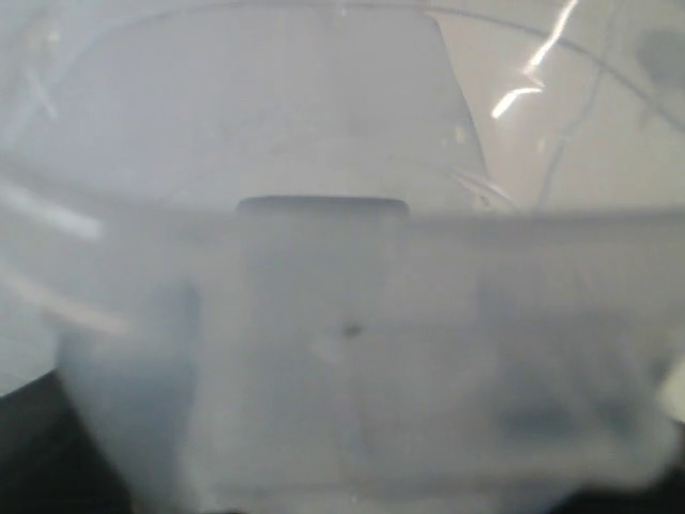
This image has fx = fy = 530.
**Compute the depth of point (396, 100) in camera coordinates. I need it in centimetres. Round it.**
I'd say 51 centimetres.

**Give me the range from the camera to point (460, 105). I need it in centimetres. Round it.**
50 centimetres from the camera.

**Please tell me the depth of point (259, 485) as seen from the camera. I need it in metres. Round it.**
That's 0.05 metres.

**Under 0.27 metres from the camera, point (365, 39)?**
no

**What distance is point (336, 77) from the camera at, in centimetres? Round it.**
Roughly 52 centimetres from the viewpoint.

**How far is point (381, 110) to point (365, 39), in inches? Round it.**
About 3 inches.

